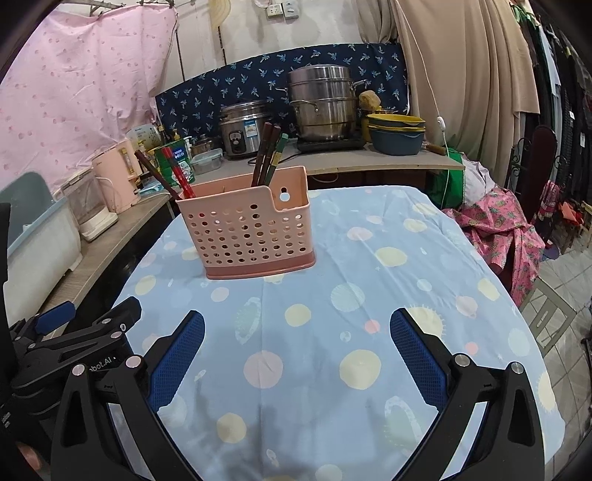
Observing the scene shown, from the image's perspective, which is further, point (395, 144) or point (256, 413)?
point (395, 144)

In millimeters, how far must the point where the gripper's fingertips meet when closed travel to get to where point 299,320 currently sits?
161

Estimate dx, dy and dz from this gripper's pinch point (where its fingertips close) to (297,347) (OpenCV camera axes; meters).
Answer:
(-0.001, 0.078, 0.120)

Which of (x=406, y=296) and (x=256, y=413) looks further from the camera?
(x=406, y=296)

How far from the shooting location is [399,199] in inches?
20.36

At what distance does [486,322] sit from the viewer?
0.711ft

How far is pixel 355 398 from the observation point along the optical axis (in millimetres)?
190

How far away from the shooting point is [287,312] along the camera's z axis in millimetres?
294

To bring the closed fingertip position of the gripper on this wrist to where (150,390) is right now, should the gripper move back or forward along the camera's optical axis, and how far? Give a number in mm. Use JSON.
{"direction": "back", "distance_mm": 81}

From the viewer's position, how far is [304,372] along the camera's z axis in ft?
0.73

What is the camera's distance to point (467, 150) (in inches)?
38.20

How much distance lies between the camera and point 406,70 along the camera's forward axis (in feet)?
2.63

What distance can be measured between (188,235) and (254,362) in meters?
0.35

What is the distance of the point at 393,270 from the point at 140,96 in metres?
1.41

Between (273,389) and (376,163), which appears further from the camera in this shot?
(376,163)

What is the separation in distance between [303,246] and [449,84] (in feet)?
3.95

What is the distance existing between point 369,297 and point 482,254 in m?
0.68

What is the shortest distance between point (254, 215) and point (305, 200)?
8.1 cm

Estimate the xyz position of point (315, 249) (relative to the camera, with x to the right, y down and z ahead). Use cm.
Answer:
(3.0, 0.2, 39.1)

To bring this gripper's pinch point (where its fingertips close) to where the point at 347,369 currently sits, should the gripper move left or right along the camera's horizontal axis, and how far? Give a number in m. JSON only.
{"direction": "right", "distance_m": 0.052}

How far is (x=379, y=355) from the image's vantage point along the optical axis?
0.23 meters

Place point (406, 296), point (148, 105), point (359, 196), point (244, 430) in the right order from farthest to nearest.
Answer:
point (148, 105), point (359, 196), point (406, 296), point (244, 430)

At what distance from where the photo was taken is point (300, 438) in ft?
0.53

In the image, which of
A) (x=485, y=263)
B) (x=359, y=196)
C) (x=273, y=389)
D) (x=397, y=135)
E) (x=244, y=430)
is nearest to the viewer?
(x=244, y=430)

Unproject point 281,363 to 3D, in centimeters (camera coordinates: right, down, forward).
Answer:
(-1.9, 12.8, 23.5)

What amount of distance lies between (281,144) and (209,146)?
101.4cm

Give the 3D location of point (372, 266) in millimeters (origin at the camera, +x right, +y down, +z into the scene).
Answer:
(115, 28, 338)
